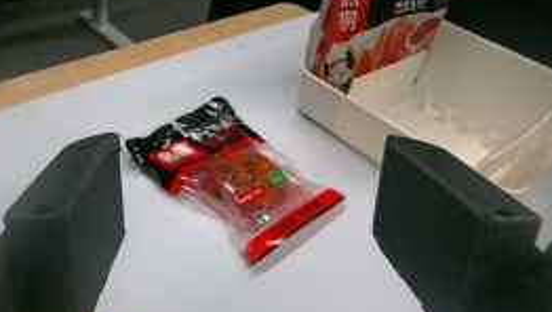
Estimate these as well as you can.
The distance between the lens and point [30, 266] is 0.070 meters.
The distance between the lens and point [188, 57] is 0.526 meters.
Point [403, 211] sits 0.099 meters from the camera.
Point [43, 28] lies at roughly 1.843 meters from the camera.
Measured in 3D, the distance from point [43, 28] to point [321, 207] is 1.883 meters.
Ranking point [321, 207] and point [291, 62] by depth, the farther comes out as point [291, 62].
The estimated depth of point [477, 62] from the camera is 0.469 meters.
